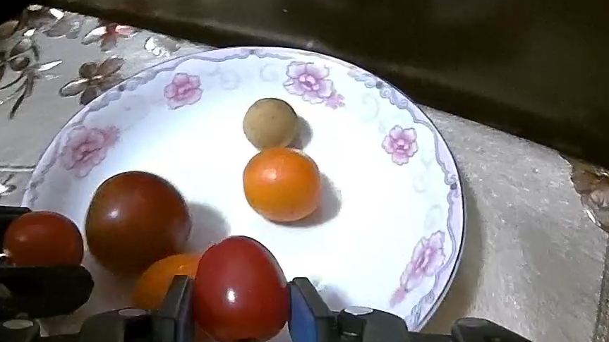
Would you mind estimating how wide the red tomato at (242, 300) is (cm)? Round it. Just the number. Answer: 3
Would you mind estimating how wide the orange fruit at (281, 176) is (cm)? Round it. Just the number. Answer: 3
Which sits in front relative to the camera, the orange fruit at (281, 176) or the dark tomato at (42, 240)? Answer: dark tomato
